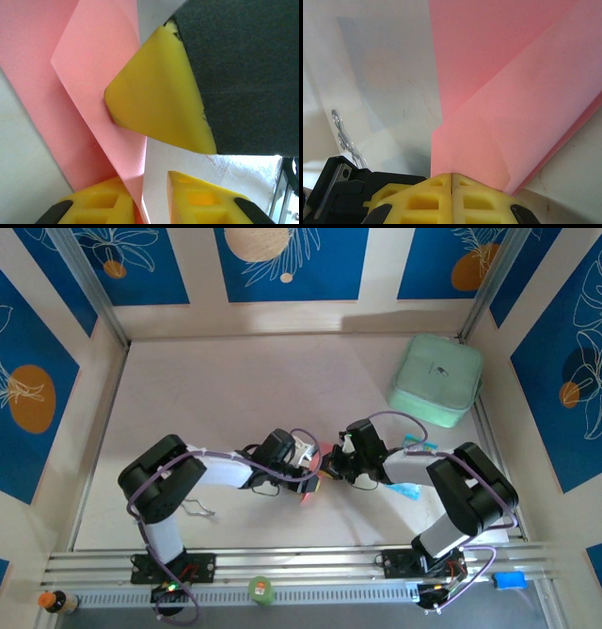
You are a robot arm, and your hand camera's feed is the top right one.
### the spot at pixel (314, 64) vs the paper at (513, 69), which is further away
the spot at pixel (314, 64)

### the spot at pixel (315, 50) vs the spot at pixel (303, 169), which is further away
the spot at pixel (303, 169)

### the spot at pixel (515, 65) vs the spot at pixel (303, 84), which is further away
the spot at pixel (303, 84)

### the spot at pixel (346, 125) vs the spot at pixel (493, 52), which is further away
the spot at pixel (346, 125)

